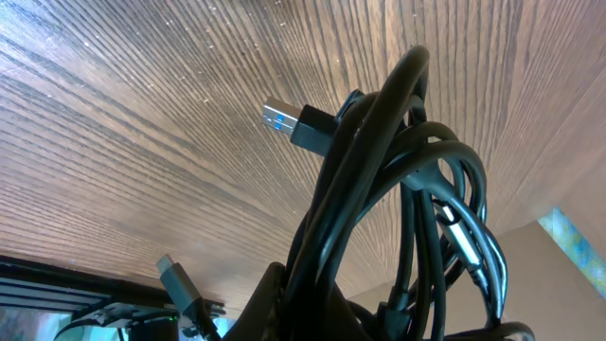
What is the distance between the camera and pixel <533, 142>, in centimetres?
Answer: 41.3
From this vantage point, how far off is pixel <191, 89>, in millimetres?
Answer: 193
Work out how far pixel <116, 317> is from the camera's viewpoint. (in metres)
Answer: 0.373
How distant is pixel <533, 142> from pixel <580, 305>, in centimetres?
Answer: 58.6
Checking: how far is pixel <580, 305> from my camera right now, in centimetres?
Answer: 72.4
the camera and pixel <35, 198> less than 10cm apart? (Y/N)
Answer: N
